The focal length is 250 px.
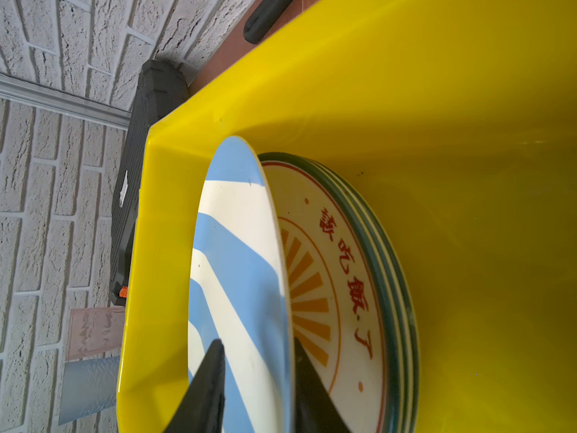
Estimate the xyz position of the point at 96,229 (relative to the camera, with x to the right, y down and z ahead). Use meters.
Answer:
(-0.482, 0.031, 0.572)

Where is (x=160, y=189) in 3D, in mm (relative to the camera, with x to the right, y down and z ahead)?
(-118, -23, 217)

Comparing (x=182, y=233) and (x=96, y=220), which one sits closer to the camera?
(x=182, y=233)

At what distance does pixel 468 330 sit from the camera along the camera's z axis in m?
0.117

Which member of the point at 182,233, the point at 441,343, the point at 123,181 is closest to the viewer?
the point at 441,343

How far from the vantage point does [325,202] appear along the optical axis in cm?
11.3

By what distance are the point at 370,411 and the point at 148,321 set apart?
0.205 meters

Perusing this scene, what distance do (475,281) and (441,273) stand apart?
1.2 cm

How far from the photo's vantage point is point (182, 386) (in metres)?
0.241

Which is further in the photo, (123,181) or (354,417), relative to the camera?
(123,181)

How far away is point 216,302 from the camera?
15.2 cm

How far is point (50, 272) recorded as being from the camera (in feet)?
1.659

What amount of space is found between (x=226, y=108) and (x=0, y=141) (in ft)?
2.247

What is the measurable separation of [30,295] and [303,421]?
71.4 cm

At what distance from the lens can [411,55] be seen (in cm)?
7.0

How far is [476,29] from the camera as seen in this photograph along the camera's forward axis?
0.198ft

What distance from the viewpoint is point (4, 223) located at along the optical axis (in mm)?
455
